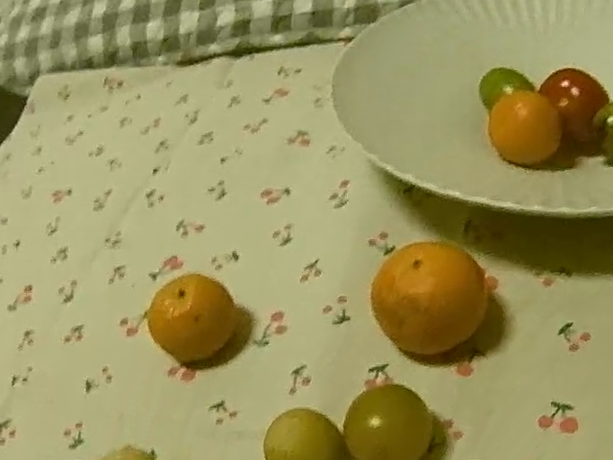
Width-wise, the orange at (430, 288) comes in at 4.1 cm.
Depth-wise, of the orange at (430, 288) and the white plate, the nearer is the orange.
